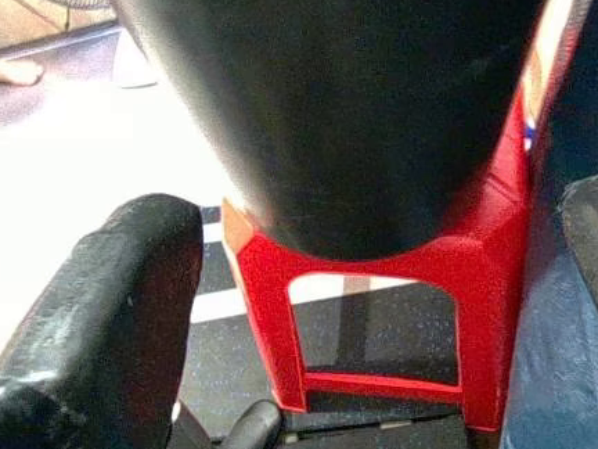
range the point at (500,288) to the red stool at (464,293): 3 cm.
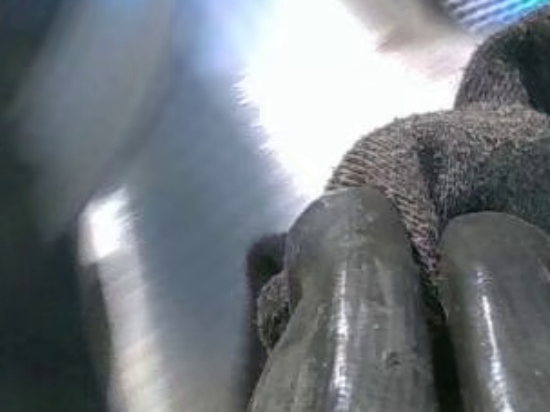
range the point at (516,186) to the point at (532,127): 1 cm.
